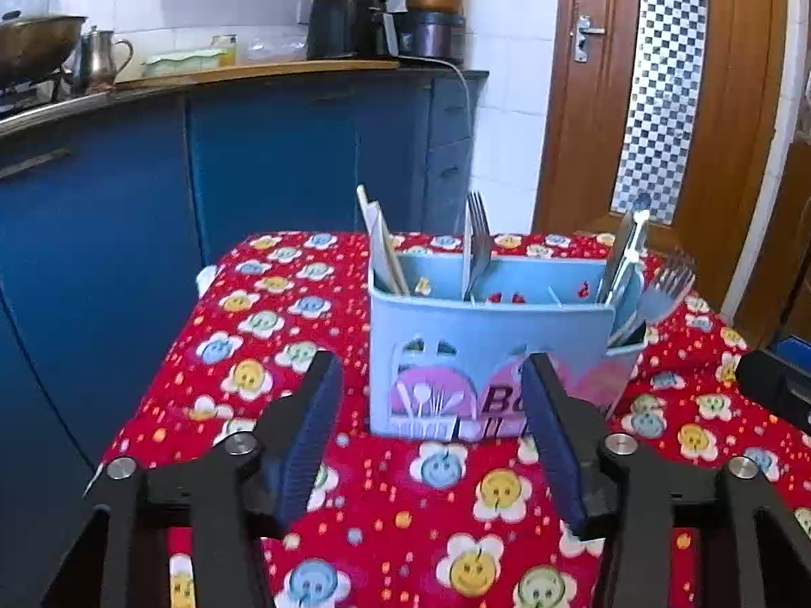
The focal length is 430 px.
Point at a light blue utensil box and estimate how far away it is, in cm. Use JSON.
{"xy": [446, 359], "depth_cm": 24.1}
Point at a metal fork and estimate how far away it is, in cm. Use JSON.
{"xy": [672, 281], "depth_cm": 26.9}
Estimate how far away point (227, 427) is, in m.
0.251
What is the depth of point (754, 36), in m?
1.037
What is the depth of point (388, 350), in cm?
24.1
